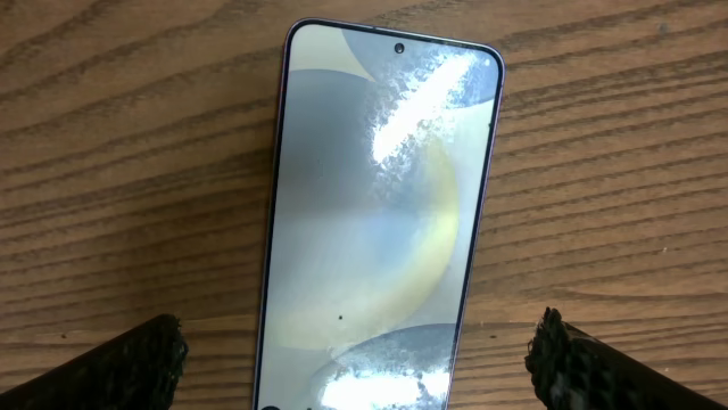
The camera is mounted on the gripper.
Prompt: What's the range from the camera to pixel (604,52) (metres)? Roughly is fine. Tell me briefly.
Response: In camera coordinates, pixel (604,52) has a depth of 0.14 meters.

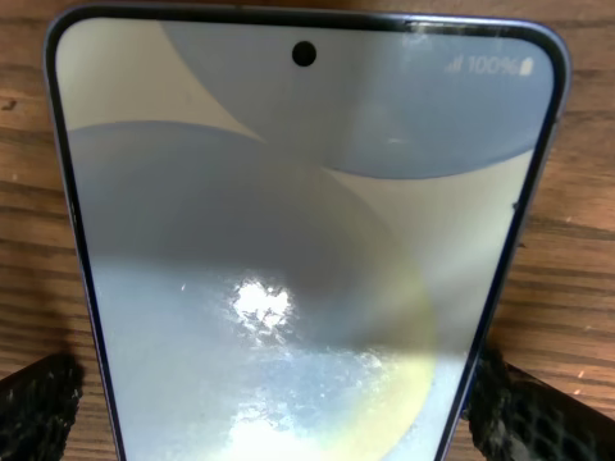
Prompt: What's the range from the camera to pixel (304,229) (metres)? Roughly is fine. Tell me briefly.
Response: In camera coordinates, pixel (304,229) has a depth of 0.08 meters.

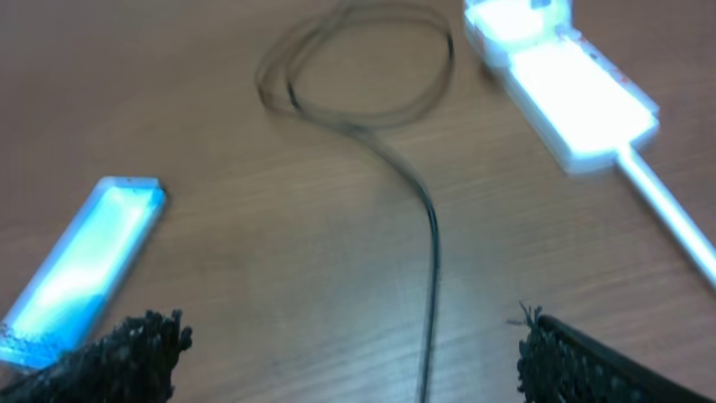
Prompt: What's the range from the camera to pixel (225,35) (metres)? Roughly is fine. Tell me briefly.
Response: In camera coordinates, pixel (225,35) has a depth of 0.49 meters.

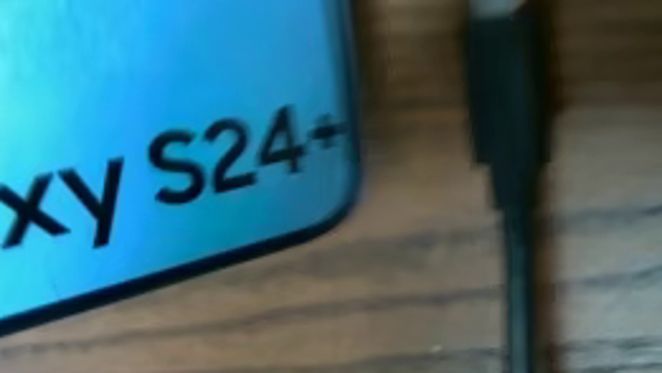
Prompt: What's the range from the camera to pixel (336,150) (metres)? Roughly is fine. Tell me briefly.
Response: In camera coordinates, pixel (336,150) has a depth of 0.11 meters.

